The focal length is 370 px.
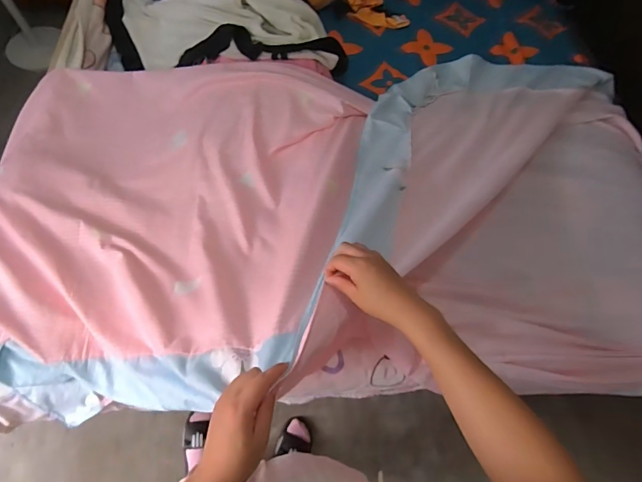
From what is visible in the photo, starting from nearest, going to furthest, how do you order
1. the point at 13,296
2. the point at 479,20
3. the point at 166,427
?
the point at 13,296, the point at 166,427, the point at 479,20

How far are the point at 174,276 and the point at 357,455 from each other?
86.3 centimetres

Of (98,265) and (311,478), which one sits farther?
(98,265)

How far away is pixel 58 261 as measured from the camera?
77.1 centimetres

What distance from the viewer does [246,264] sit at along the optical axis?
0.726 metres

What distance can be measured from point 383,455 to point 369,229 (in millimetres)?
883

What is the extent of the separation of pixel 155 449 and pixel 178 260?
2.521 ft

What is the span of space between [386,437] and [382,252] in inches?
35.42

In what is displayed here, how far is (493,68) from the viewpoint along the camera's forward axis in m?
1.238

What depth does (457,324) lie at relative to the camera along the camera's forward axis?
2.922 ft

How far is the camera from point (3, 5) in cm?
160.0

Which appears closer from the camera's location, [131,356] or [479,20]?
[131,356]

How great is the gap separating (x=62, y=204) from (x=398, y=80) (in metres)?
1.001

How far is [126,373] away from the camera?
0.678 m

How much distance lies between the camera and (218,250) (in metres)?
0.752

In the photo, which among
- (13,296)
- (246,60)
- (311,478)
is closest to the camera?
(311,478)

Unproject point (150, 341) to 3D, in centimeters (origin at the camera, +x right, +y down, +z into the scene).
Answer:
(-30.0, 17.3, 63.5)

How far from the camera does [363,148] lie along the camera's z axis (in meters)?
0.873

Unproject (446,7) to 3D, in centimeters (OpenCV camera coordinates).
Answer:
(46.9, -88.1, 135.5)

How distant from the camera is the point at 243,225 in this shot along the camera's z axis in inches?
31.21

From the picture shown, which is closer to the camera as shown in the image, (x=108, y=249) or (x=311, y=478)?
(x=311, y=478)

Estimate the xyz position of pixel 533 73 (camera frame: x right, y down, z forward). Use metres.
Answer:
(0.702, -0.563, 1.232)

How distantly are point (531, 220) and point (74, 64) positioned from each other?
1334 mm
